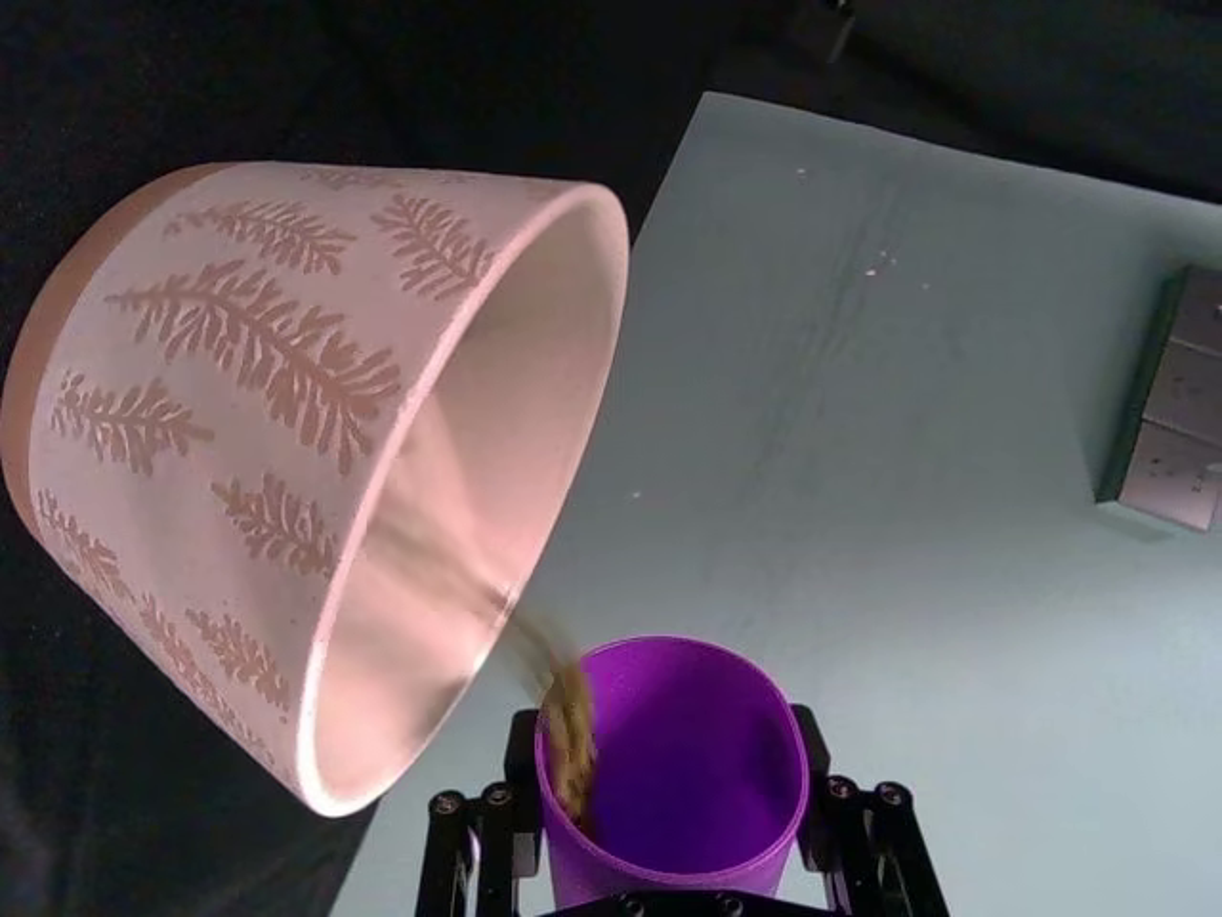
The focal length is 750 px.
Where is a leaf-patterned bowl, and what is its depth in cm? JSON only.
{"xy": [249, 423], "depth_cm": 10.2}
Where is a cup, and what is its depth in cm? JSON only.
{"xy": [669, 765], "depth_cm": 16.6}
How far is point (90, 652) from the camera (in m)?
0.173
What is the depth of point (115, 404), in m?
0.113
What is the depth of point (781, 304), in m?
0.812
